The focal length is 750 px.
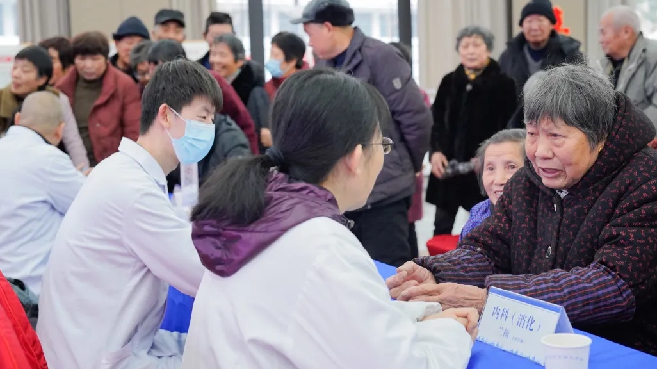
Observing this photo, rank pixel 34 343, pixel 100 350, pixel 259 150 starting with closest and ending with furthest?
pixel 34 343, pixel 100 350, pixel 259 150

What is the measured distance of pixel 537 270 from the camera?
192cm

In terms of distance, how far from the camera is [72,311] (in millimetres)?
1916

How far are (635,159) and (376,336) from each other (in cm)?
94

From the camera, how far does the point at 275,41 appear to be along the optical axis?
16.1 feet

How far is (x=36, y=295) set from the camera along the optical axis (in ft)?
9.69

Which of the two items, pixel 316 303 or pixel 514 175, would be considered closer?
pixel 316 303

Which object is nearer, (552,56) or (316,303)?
(316,303)

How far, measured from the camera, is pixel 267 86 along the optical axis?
5.41 metres

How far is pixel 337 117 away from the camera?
1330 mm

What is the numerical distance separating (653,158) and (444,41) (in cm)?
711

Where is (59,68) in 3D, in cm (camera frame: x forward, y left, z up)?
(531, 190, 82)

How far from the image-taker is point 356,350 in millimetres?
1160

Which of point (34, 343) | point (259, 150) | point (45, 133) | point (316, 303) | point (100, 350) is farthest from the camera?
point (259, 150)

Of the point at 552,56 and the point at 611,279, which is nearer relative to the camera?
the point at 611,279

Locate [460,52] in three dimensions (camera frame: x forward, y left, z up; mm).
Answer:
(4801, -838, 838)

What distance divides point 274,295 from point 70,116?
140 inches

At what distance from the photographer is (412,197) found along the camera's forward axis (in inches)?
146

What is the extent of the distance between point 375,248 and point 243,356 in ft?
7.29

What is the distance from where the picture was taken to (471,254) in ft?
6.79

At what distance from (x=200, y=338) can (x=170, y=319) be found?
1094 millimetres

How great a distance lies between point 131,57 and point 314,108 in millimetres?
3739

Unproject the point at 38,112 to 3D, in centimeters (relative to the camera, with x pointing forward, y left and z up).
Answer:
(320, 124, 31)
